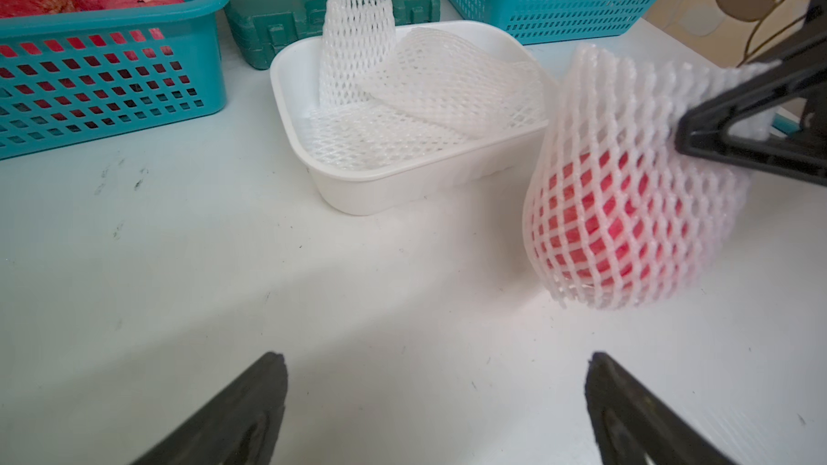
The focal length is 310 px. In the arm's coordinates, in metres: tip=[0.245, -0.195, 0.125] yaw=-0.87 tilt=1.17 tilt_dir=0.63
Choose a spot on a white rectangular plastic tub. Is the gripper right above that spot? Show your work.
White rectangular plastic tub: pixel (360, 192)
Going straight down, the gripper lands at: (406, 414)
Error right in the image: about -0.045 m
Error up in the image: about 0.125 m
Image right, in the arm's axes = (cos(yaw), sin(yaw)) = (cos(-0.87), sin(-0.87)) = (0.645, -0.764)
Image up, in the arm's axes = (-sin(yaw), cos(yaw)) = (0.764, 0.645)
Move = error right * image right + error up * image up = -0.045 * (0.645, -0.764) + 0.125 * (0.764, 0.645) = (0.066, 0.115) m
Target = tip + move = (0.245, -0.195) + (0.066, 0.115) = (0.311, -0.080) m
Length of the move = sqrt(0.066^2 + 0.115^2) = 0.133 m
Lined up (within 0.02 m)? 0.133 >= 0.02, so no
